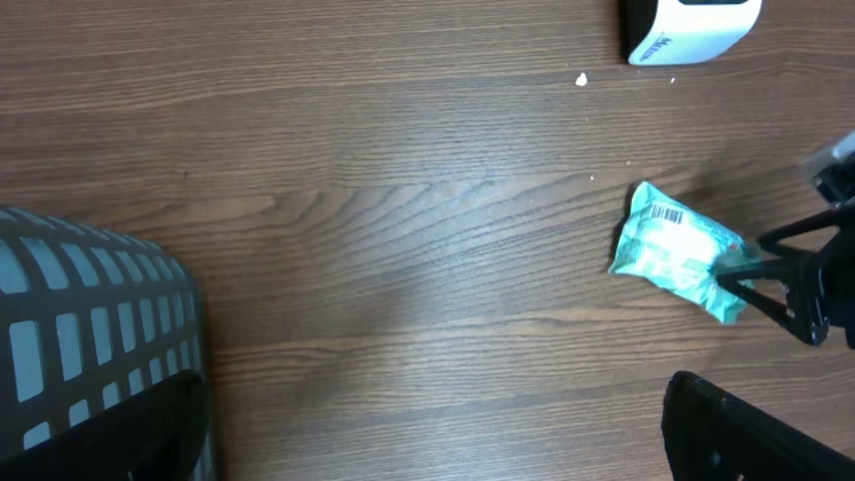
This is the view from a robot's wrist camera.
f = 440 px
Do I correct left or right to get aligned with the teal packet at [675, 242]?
Right
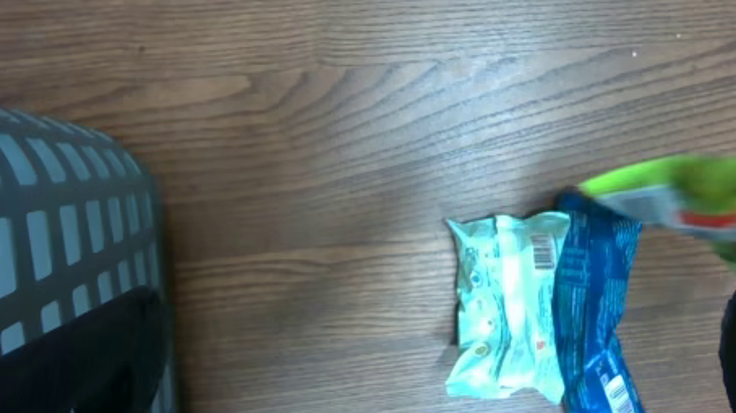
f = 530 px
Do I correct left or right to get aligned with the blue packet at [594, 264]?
Right
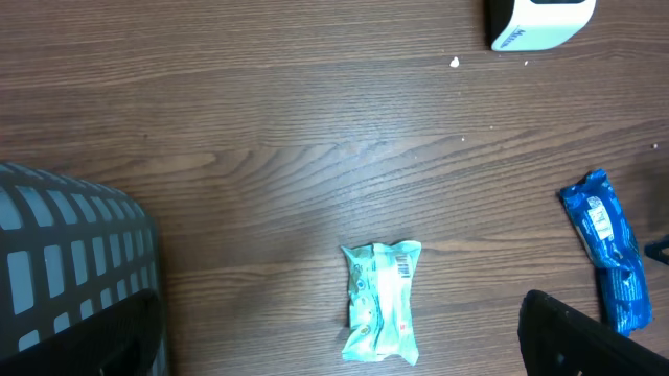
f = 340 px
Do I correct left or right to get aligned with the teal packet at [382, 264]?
Right
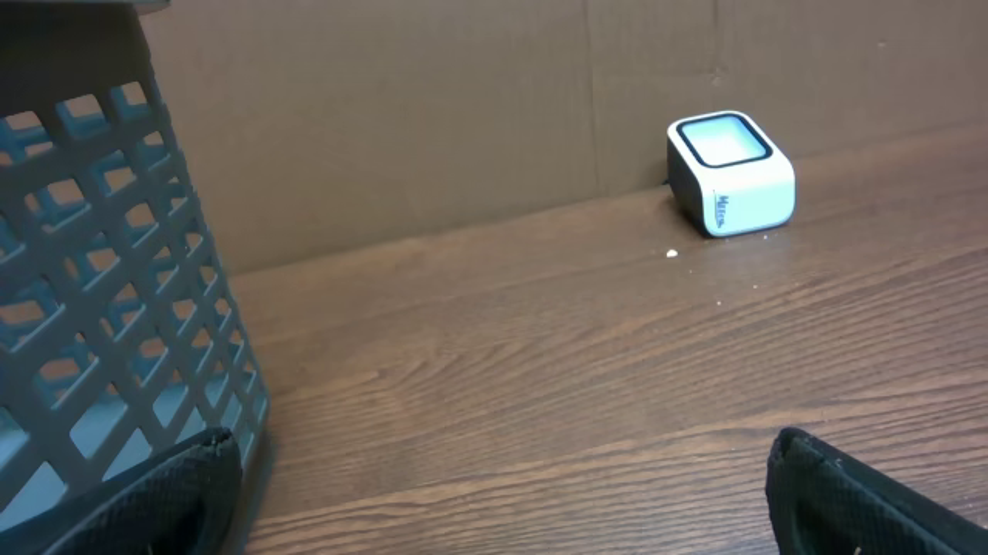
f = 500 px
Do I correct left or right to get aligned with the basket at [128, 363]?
Left
